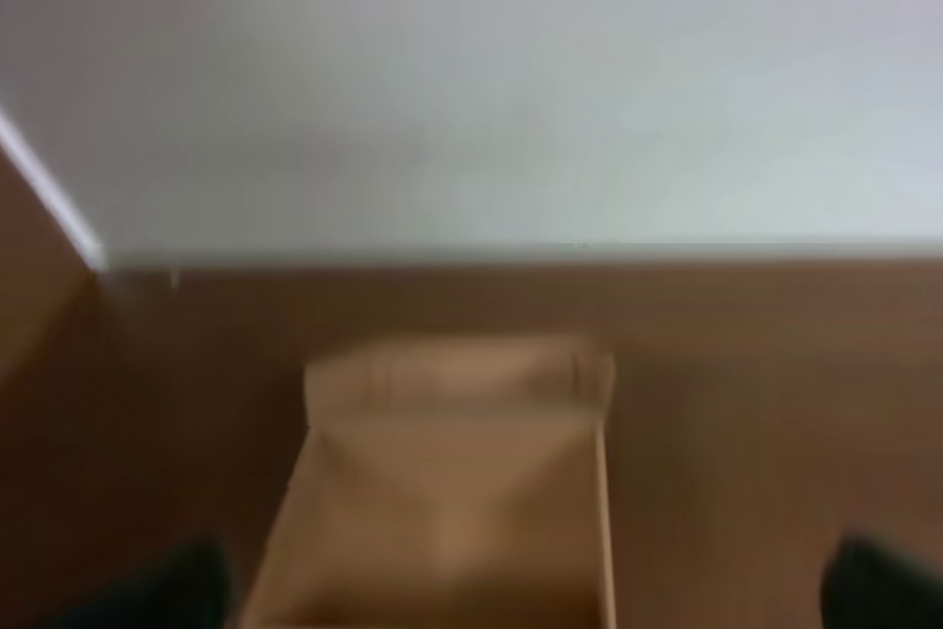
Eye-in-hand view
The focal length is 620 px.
How big is the sideways gap from the hand to the box at x=434, y=578, and which way?
(A) right by 73 mm (B) left by 73 mm
(B)
up or down, end-effector frame, gripper line to the box at x=434, y=578, how far
(A) up by 271 mm (B) down by 271 mm
(B)
How far forward along the approach axis does the box at x=434, y=578 sit relative to the gripper's fingertips?
(A) 166 mm (B) 250 mm (C) 110 mm
(B)
